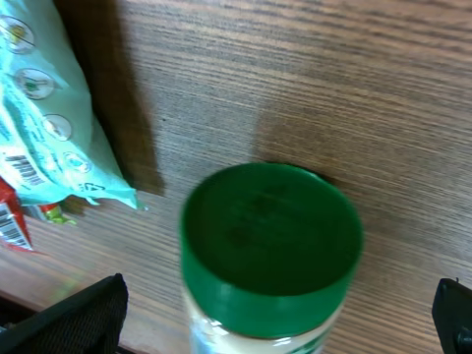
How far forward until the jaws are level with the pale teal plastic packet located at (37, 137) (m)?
0.061 m

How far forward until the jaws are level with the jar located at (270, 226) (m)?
0.018 m

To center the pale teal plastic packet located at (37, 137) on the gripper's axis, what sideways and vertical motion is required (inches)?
left by 4.2 in, up by 1.1 in

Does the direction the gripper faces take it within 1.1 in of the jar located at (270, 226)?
yes

